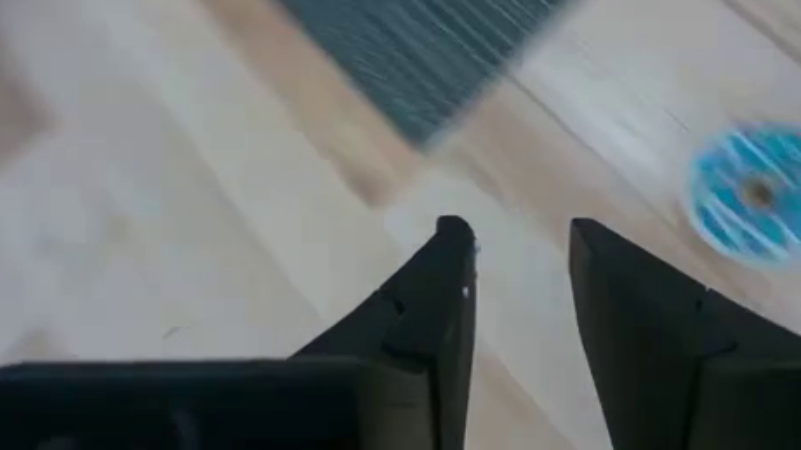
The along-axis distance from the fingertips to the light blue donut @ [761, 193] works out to 0.073 metres.
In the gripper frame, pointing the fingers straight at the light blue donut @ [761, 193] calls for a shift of 0.087 metres right and 0.026 metres down.
